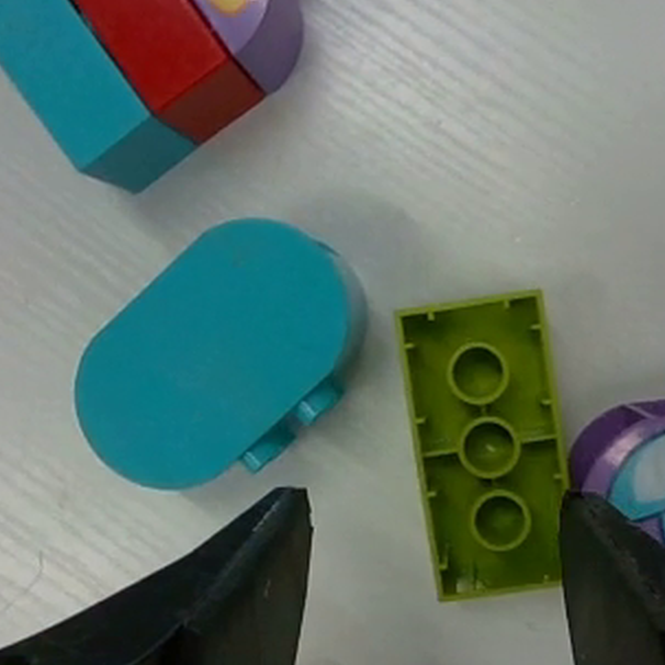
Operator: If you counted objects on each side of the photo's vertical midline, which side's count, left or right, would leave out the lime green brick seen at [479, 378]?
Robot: left
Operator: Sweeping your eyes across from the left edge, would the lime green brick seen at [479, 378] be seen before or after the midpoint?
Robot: after
